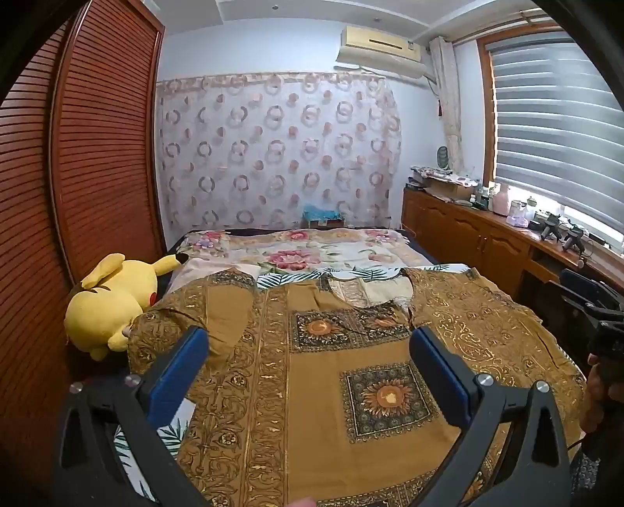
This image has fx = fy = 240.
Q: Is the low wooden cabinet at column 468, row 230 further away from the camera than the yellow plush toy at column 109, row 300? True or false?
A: True.
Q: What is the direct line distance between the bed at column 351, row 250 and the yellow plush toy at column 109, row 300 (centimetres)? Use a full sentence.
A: Going straight from the bed at column 351, row 250 to the yellow plush toy at column 109, row 300 covers 117.1 cm.
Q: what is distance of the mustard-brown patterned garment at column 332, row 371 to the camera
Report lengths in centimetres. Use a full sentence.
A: The mustard-brown patterned garment at column 332, row 371 has a depth from the camera of 27.2 cm.
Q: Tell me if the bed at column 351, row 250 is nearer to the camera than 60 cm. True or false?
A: False.
